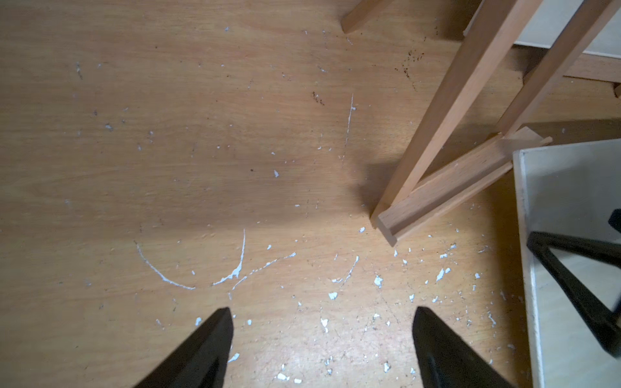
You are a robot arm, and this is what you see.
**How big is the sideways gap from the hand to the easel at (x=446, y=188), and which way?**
Around 12.4 cm to the right.

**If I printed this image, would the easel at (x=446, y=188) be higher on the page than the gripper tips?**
Yes.

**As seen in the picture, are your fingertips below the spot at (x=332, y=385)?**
No.

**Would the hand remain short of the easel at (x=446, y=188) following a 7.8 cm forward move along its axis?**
Yes.

